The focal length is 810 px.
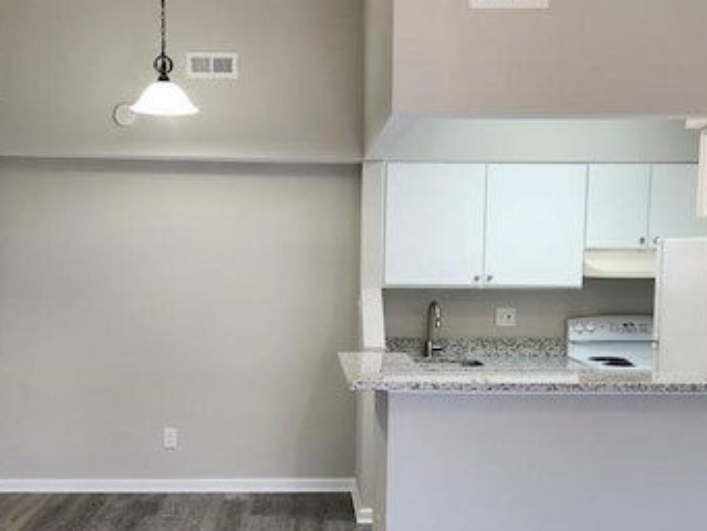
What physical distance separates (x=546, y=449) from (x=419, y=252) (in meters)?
1.95

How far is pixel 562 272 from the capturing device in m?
4.93

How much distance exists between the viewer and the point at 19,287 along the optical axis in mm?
4897

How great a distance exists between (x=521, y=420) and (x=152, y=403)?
8.85ft

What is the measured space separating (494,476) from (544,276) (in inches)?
82.9

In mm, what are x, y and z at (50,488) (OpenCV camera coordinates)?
(-1890, 1392, 4930)

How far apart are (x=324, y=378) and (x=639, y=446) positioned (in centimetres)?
234

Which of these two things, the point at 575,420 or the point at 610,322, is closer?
the point at 575,420

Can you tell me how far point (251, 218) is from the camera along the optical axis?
16.4 feet

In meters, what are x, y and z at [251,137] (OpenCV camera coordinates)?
(-0.59, -0.72, 4.75)

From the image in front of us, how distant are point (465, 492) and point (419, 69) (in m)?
1.56

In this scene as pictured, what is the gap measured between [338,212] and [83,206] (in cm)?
154

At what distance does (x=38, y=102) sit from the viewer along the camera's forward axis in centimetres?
467

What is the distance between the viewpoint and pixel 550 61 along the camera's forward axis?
9.71 ft

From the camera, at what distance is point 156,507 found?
184 inches

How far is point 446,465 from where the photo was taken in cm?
304

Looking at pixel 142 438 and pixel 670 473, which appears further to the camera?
pixel 142 438

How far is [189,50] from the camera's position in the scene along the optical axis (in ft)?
15.5

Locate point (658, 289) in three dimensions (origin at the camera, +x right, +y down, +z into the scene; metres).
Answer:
(1.56, 0.13, 4.22)

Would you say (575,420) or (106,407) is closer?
(575,420)

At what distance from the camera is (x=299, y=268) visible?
4995 mm
